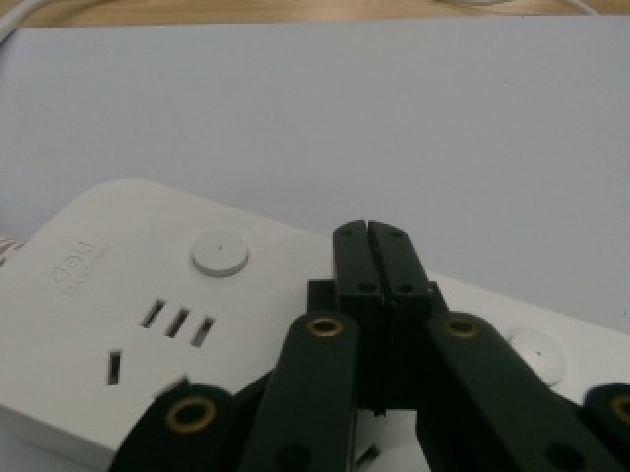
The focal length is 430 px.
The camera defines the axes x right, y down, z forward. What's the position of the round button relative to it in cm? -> -2.6, 0.5, 11.0
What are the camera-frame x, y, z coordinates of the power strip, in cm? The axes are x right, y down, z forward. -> -5.6, 1.4, 10.0
